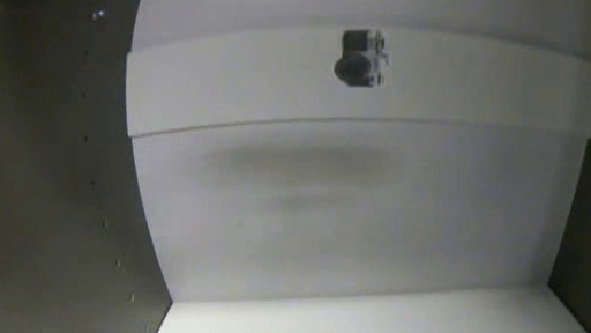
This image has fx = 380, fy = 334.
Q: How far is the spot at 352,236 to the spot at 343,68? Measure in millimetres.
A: ~140 mm
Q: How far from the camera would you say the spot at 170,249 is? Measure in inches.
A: ~11.3 in
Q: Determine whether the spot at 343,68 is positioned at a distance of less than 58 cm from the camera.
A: yes
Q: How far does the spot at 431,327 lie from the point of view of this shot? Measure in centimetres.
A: ~23.0 cm
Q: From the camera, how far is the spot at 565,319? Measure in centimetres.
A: ~20.9 cm
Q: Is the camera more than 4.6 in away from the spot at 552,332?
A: yes
